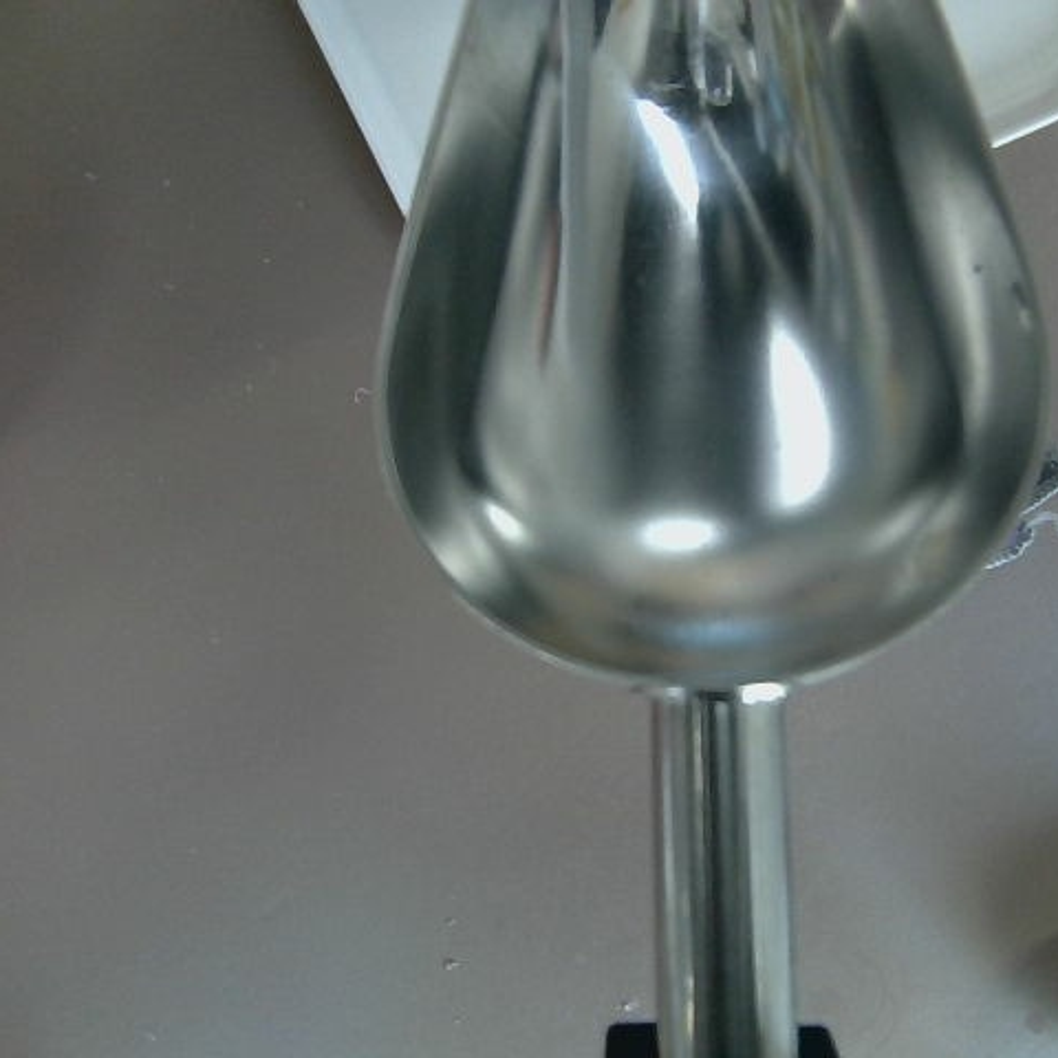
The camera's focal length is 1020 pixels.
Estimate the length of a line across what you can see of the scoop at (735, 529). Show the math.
True size ~ 8.1 cm
Endpoints: (417, 529), (1003, 529)
Apparent size = 1003 - 417 = 586 px
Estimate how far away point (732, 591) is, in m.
0.115
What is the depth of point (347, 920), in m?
0.401
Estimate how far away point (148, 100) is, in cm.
28.4
